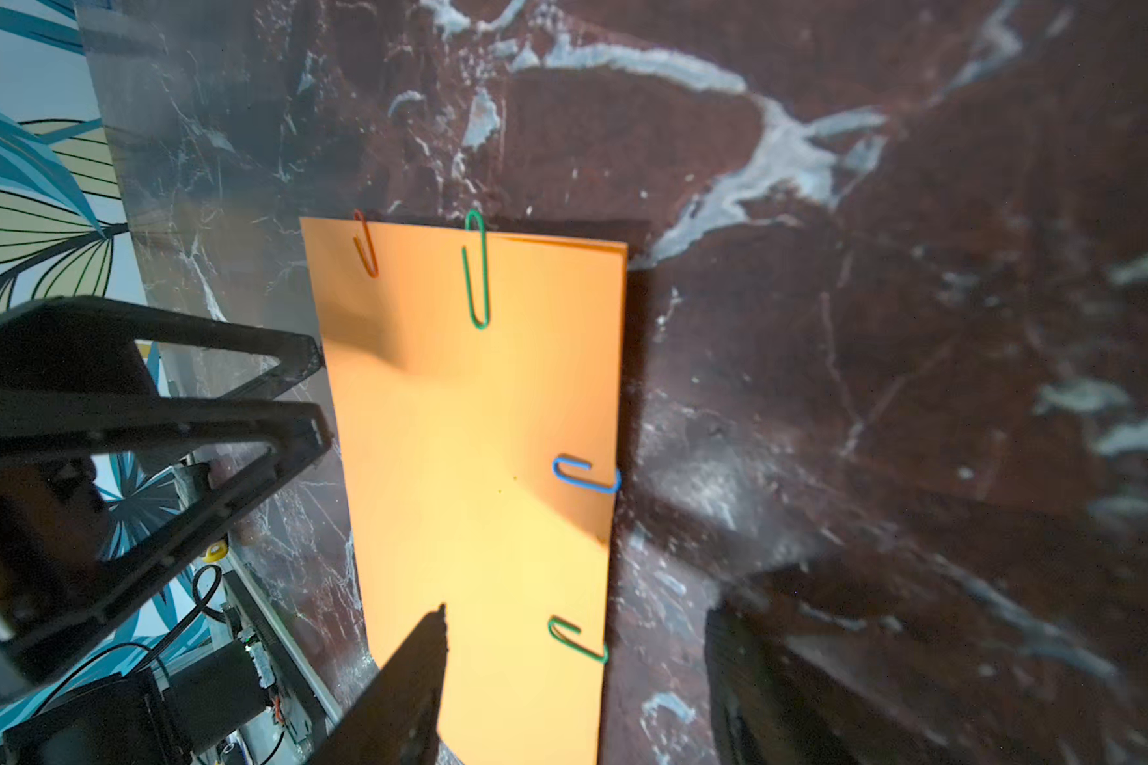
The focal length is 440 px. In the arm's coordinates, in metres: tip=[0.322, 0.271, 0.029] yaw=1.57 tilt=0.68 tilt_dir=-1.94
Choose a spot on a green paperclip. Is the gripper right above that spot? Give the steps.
Green paperclip: pixel (557, 622)
Where the gripper would land: (626, 583)
Error right in the picture: about -0.022 m
Error up in the picture: about -0.021 m
Picture right, in the arm's axes = (cos(yaw), sin(yaw)) = (cos(1.57), sin(1.57)) = (0.001, 1.000)
Picture up, in the arm's axes = (-sin(yaw), cos(yaw)) = (-1.000, 0.001)
Move = error right * picture right + error up * picture up = -0.022 * (0.001, 1.000) + (-0.021) * (-1.000, 0.001) = (0.021, -0.022) m
Target = tip + move = (0.322, 0.271) + (0.021, -0.022) = (0.343, 0.249) m
Distance to move = sqrt(0.021^2 + (-0.022)^2) = 0.030 m
Lined up (within 0.02 m)? 0.030 >= 0.02, so no
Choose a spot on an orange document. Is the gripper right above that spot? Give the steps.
Orange document: pixel (462, 404)
Where the gripper would land: (626, 583)
Error right in the picture: about -0.056 m
Error up in the picture: about 0.035 m
Picture right, in the arm's axes = (cos(yaw), sin(yaw)) = (cos(1.57), sin(1.57)) = (0.001, 1.000)
Picture up, in the arm's axes = (-sin(yaw), cos(yaw)) = (-1.000, 0.001)
Move = error right * picture right + error up * picture up = -0.056 * (0.001, 1.000) + 0.035 * (-1.000, 0.001) = (-0.035, -0.056) m
Target = tip + move = (0.322, 0.271) + (-0.035, -0.056) = (0.287, 0.215) m
Distance to move = sqrt((-0.035)^2 + (-0.056)^2) = 0.066 m
Lined up (within 0.02 m)? 0.066 >= 0.02, so no
